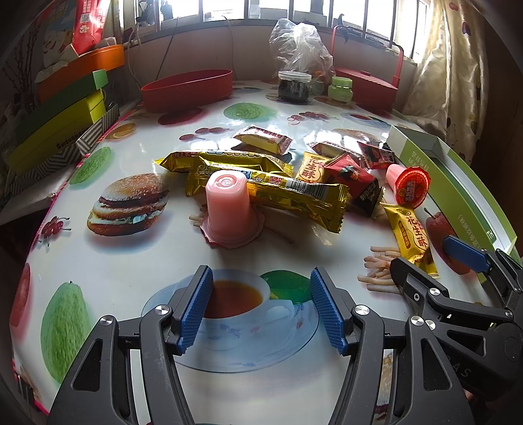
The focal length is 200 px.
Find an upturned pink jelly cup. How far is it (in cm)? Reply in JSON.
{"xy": [227, 209], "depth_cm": 12.4}
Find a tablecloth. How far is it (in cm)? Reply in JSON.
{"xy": [131, 262], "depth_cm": 12.7}
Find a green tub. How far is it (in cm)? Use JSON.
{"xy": [341, 89], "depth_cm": 35.7}
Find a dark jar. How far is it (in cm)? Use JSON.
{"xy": [293, 87], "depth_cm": 34.0}
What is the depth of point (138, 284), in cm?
11.7
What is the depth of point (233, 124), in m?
0.271
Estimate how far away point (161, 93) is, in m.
0.292
